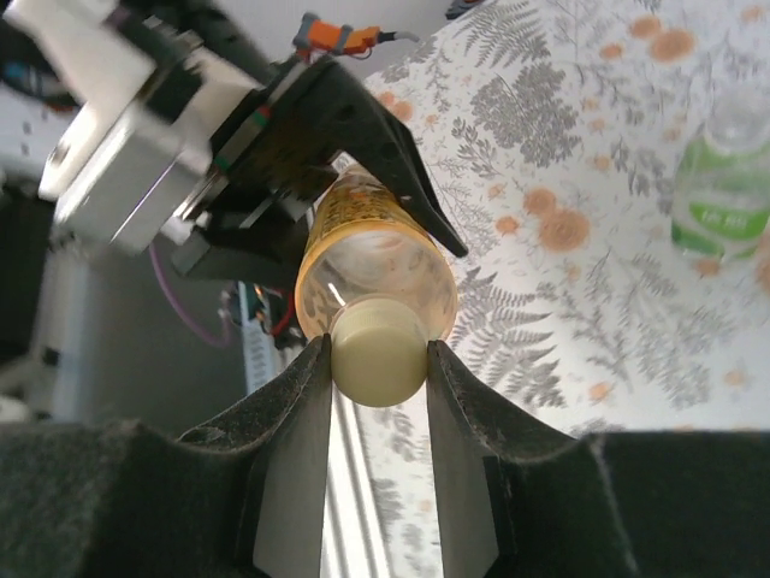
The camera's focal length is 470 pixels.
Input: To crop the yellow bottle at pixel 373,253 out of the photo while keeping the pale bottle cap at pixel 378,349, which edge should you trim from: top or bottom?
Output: Top
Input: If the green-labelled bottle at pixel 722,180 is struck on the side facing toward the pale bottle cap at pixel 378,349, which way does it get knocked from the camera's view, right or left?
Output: Right
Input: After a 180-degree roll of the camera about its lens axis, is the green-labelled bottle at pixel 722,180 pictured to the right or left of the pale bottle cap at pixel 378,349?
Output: Left
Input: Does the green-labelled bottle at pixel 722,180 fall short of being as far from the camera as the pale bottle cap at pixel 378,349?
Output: No
